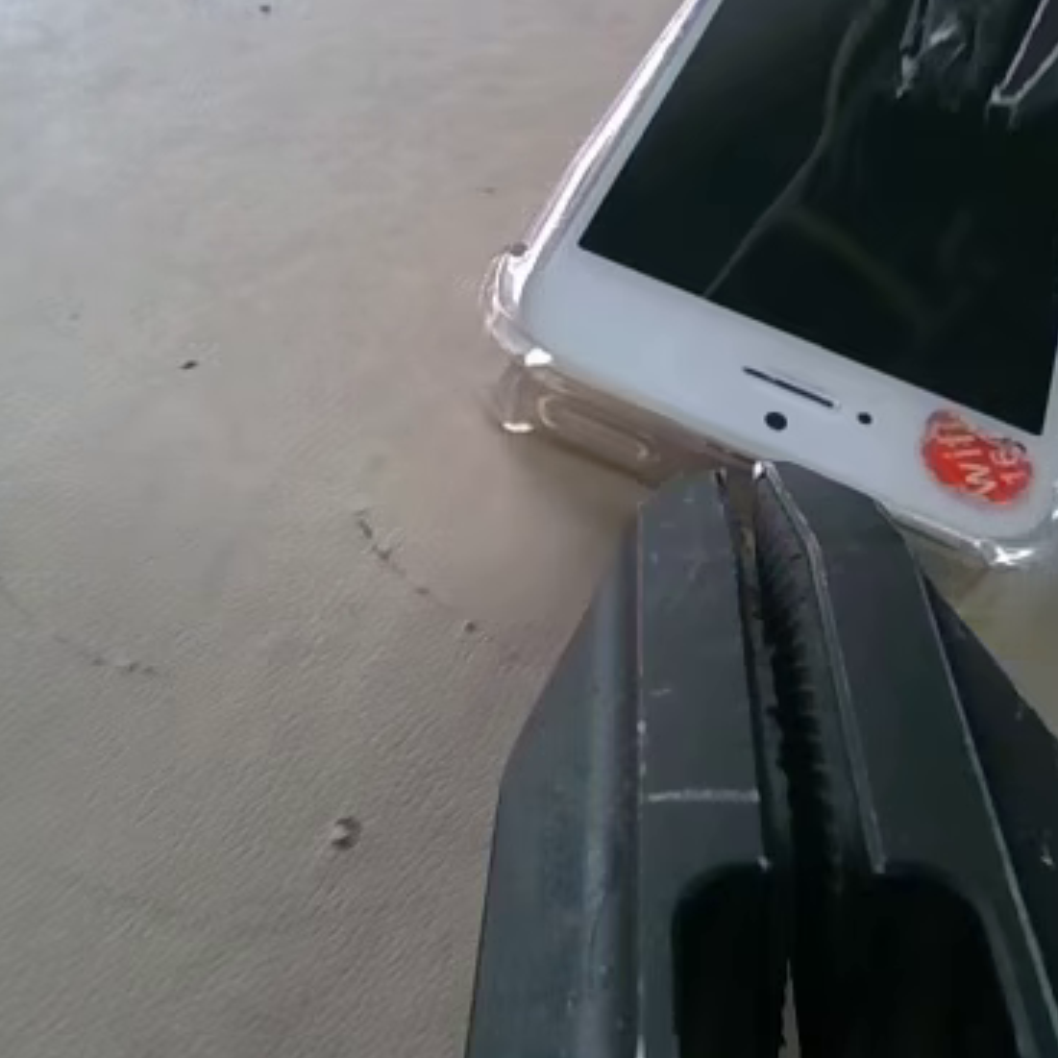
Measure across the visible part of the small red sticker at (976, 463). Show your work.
Real size ≈ 1.1 cm
Opposite edges: (922, 439), (1027, 487)
Size in pixels = √((1027 − 922)² + (487 − 439)²) = 115 px
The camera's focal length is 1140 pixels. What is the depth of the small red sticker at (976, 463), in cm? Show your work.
Depth = focal length × real size ÷ size in pixels = 1140 × 1.1 ÷ 115 = 10.9 cm
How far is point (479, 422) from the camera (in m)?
0.11
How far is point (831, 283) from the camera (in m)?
0.12
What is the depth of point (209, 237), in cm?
11.9
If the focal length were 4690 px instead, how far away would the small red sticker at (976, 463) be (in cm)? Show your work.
Depth = focal length × real size ÷ size in pixels = 4690 × 1.1 ÷ 115 = 44.9 cm
